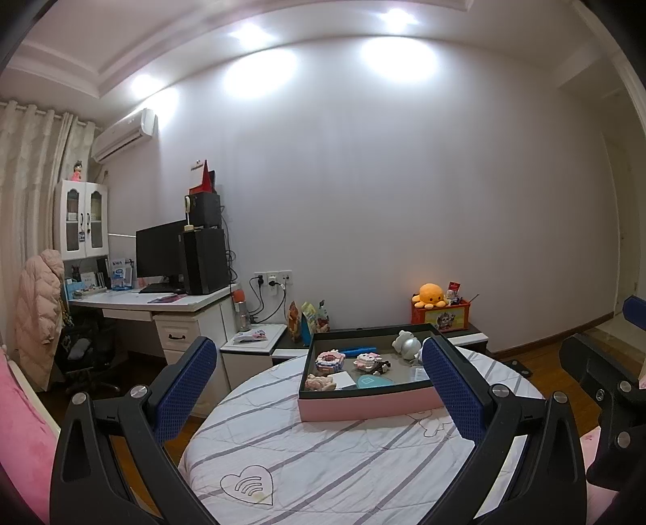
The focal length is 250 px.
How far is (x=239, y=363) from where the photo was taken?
1.247 m

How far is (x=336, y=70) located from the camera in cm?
135.4

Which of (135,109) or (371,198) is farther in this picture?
(135,109)

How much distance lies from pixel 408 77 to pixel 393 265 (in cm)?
135.2

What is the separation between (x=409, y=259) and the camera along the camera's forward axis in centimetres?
145.5

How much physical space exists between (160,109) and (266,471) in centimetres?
250.9

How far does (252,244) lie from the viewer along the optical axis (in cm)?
156.4

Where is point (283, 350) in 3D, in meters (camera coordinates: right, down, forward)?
(-0.182, 0.455, 1.279)

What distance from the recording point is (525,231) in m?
1.307

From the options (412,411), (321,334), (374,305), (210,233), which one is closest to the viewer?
(412,411)

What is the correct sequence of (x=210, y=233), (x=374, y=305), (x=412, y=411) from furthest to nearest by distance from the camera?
1. (x=374, y=305)
2. (x=210, y=233)
3. (x=412, y=411)

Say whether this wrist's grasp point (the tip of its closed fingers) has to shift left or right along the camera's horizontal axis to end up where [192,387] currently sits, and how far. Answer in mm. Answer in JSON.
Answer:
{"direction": "left", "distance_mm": 47}

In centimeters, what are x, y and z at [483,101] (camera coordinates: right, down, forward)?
(124.0, -123.0, 123.3)

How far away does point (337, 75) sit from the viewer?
4.460 feet

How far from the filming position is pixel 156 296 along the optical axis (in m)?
1.321

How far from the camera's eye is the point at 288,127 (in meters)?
1.448

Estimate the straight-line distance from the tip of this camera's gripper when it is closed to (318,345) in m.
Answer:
0.443

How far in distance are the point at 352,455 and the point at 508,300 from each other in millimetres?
1739

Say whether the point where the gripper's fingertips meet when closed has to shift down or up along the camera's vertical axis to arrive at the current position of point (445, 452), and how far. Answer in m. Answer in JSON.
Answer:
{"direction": "down", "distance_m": 0.199}

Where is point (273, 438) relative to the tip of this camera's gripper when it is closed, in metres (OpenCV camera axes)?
(-0.061, 0.209, 0.156)

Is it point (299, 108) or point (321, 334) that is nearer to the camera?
point (321, 334)

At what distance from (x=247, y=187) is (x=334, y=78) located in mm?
988

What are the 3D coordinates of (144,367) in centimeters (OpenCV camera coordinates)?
(-155.8, 91.5, 171.0)

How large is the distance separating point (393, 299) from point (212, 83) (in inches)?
83.95

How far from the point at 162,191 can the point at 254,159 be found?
2.727ft

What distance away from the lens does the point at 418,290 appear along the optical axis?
4.813 feet

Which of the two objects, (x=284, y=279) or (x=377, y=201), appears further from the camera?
(x=284, y=279)
